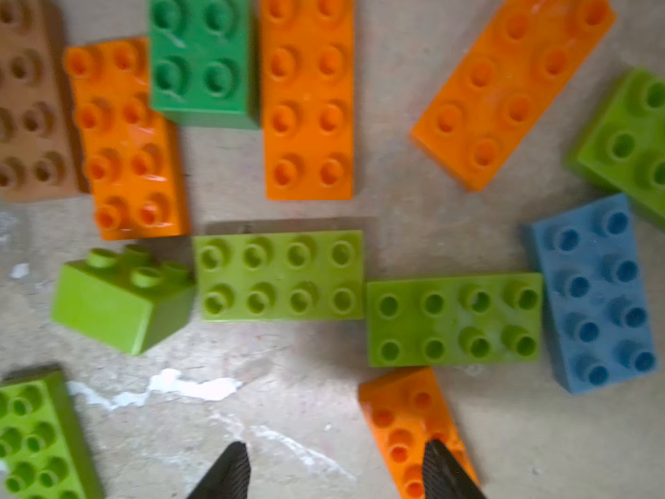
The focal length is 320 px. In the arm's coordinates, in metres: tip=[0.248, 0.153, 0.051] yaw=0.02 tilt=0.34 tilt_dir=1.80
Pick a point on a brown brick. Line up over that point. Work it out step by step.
Brown brick: at (15, 97)
Spot straight below the gripper: (341, 391)
Error right in the picture ≈ -0.121 m
Error up in the picture ≈ 0.108 m
Picture right, in the arm's axes = (cos(yaw), sin(yaw)) = (cos(0.02), sin(0.02)) = (1.000, 0.020)
Picture up, in the arm's axes = (-sin(yaw), cos(yaw)) = (-0.020, 1.000)
Move = error right × picture right + error up × picture up = -0.121 × (1.000, 0.020) + 0.108 × (-0.020, 1.000) = (-0.123, 0.106) m
Goal = tip + move = (0.248, 0.153) + (-0.123, 0.106) = (0.125, 0.259) m
Length of the move = √((-0.123)² + 0.106²) = 0.162 m
Lined up before the move (within 0.02 m)? 0.162 ≥ 0.02, so no
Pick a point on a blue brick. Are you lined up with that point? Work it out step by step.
Blue brick: at (592, 296)
Spot straight below the gripper: (341, 391)
Error right in the picture ≈ 0.090 m
Error up in the picture ≈ 0.043 m
Picture right, in the arm's axes = (cos(yaw), sin(yaw)) = (cos(0.02), sin(0.02)) = (1.000, 0.020)
Picture up, in the arm's axes = (-sin(yaw), cos(yaw)) = (-0.020, 1.000)
Move = error right × picture right + error up × picture up = 0.090 × (1.000, 0.020) + 0.043 × (-0.020, 1.000) = (0.089, 0.045) m
Goal = tip + move = (0.248, 0.153) + (0.089, 0.045) = (0.337, 0.198) m
Length of the move = √(0.089² + 0.045²) = 0.100 m
Lined up (within 0.02 m)? 0.100 ≥ 0.02, so no
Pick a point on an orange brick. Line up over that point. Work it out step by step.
Orange brick: at (405, 422)
Spot straight below the gripper: (341, 391)
Error right in the picture ≈ 0.025 m
Error up in the picture ≈ -0.004 m
Picture right, in the arm's axes = (cos(yaw), sin(yaw)) = (cos(0.02), sin(0.02)) = (1.000, 0.020)
Picture up, in the arm's axes = (-sin(yaw), cos(yaw)) = (-0.020, 1.000)
Move = error right × picture right + error up × picture up = 0.025 × (1.000, 0.020) + (-0.004) × (-0.020, 1.000) = (0.025, -0.004) m
Goal = tip + move = (0.248, 0.153) + (0.025, -0.004) = (0.273, 0.149) m
Length of the move = √(0.025² + (-0.004)²) = 0.025 m
Lined up before the move (within 0.02 m)? 0.025 ≥ 0.02, so no
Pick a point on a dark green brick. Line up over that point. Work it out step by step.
Dark green brick: at (202, 59)
Spot straight below the gripper: (341, 391)
Error right in the picture ≈ -0.045 m
Error up in the picture ≈ 0.114 m
Picture right, in the arm's axes = (cos(yaw), sin(yaw)) = (cos(0.02), sin(0.02)) = (1.000, 0.020)
Picture up, in the arm's axes = (-sin(yaw), cos(yaw)) = (-0.020, 1.000)
Move = error right × picture right + error up × picture up = -0.045 × (1.000, 0.020) + 0.114 × (-0.020, 1.000) = (-0.047, 0.113) m
Goal = tip + move = (0.248, 0.153) + (-0.047, 0.113) = (0.201, 0.266) m
Length of the move = √((-0.047)² + 0.113²) = 0.122 m
Lined up before the move (within 0.02 m)? 0.122 ≥ 0.02, so no
